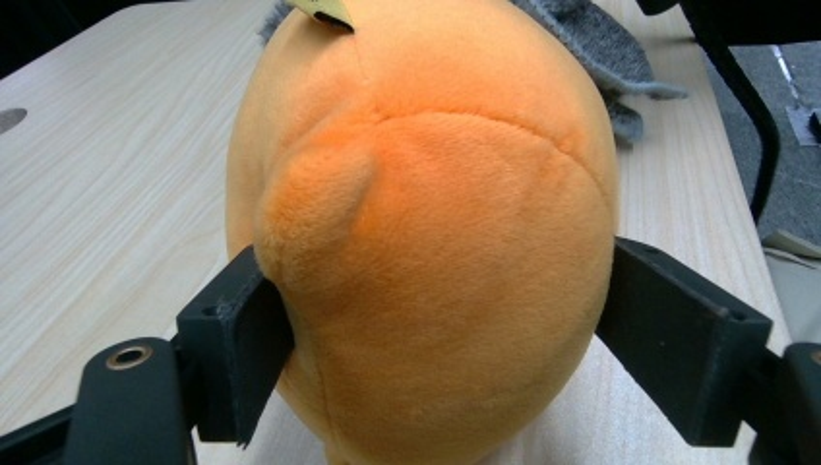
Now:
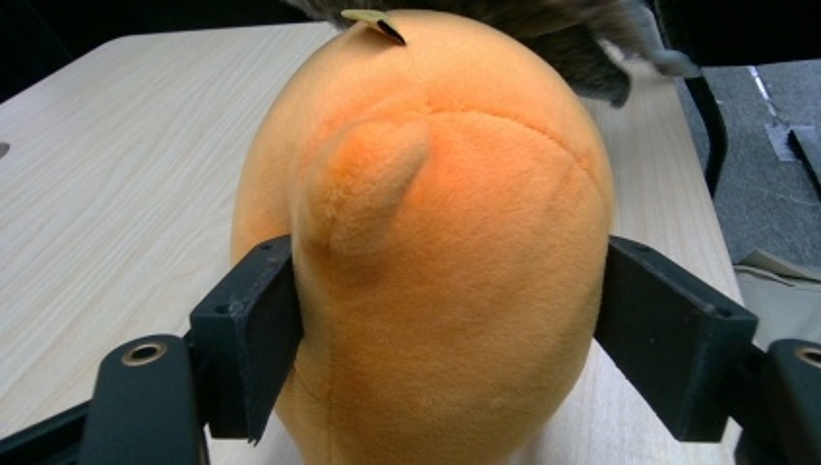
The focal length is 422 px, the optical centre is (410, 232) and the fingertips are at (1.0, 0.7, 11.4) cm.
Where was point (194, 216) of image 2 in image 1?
[211, 180]
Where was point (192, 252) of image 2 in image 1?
[208, 216]
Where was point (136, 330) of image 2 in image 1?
[142, 304]
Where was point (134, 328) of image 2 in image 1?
[141, 301]
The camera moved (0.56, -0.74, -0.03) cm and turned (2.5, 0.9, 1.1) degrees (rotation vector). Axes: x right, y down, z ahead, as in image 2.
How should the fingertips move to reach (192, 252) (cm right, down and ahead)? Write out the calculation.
Match in image 1: (208, 216)
Lens distortion: small
Corrected for the turn = (208, 216) rotated by (-2.5, -0.9, -1.1) degrees = (200, 238)
Shift in y = 238 − 252 = -14 px
Pixels from centre = 238 − 232 = 6 px
Depth = (focal length × move down − pixels from centre × move ahead) / shift = (422 × (-0.74) − 6 × (-0.03)) / (-14) = (-312.28 − (-0.18)) / (-14) = -312.1 / (-14) = 22.3 cm
Right of the camera = (x − centre x) × depth / focal length = (192 − 410) × 22.3 / 422 = -11.5 cm
Down from the camera = (y − centre y) × depth / focal length = (252 − 232) × 22.3 / 422 = 1.1 cm
From the fingertips = (right, down, depth) − fingertips = (-11.5, 1.1, 22.3) − (1.0, 0.7, 11.4) = (-12.5, 0.4, 10.9) cm
Between the fingers? no
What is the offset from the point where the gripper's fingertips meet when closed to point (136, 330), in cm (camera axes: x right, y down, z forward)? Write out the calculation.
Match in image 1: (142, 304)
Lens distortion: small
Corrected for the turn = (142, 304) rotated by (-2.5, -0.9, -1.1) degrees = (132, 329)
Shift in x = 132 − 136 = -4 px, too small to triangulate
Depth by eye ≈ 19.4 cm
Right of the camera = (x − centre x) × depth / focal length = (136 − 410) × 19.4 / 422 = -12.6 cm
Down from the camera = (y − centre y) × depth / focal length = (330 − 232) × 19.4 / 422 = 4.5 cm
From the fingertips = (right, down, depth) − fingertips = (-12.6, 4.5, 19.4) − (1.0, 0.7, 11.4) = (-13.6, 3.8, 8.0) cm
Between the fingers? no
